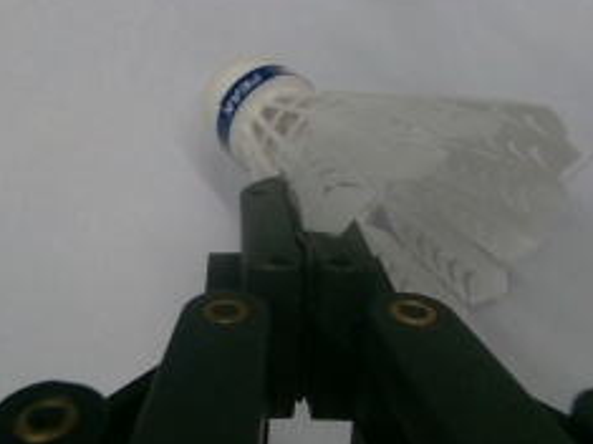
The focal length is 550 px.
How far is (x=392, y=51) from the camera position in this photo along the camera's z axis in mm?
156

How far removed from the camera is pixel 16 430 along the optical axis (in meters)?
0.054

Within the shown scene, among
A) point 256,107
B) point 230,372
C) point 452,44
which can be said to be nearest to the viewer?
point 230,372

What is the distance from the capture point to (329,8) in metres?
0.162

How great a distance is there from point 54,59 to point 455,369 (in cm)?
15.6

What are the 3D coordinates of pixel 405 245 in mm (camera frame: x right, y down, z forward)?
(23, 5, 119)

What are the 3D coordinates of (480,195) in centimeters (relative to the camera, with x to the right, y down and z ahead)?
(3.8, -0.6, 11.8)

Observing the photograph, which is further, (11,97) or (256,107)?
(11,97)

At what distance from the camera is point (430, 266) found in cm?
11.7

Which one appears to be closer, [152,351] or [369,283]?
[369,283]

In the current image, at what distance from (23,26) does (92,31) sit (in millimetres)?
26

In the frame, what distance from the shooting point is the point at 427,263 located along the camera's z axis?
0.385 feet

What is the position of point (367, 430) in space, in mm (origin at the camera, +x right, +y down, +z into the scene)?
(9, 28, 76)

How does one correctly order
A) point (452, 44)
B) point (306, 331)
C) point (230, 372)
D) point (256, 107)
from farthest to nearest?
point (452, 44) > point (256, 107) > point (306, 331) > point (230, 372)

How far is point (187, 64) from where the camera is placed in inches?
6.34

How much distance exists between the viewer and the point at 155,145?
15.3 cm

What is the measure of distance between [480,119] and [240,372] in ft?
0.275

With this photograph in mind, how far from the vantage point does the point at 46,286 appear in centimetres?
14.2

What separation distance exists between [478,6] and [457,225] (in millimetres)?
75

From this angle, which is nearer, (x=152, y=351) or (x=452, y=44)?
(x=152, y=351)

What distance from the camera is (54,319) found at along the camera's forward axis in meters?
0.139

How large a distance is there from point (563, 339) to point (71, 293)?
11.9cm
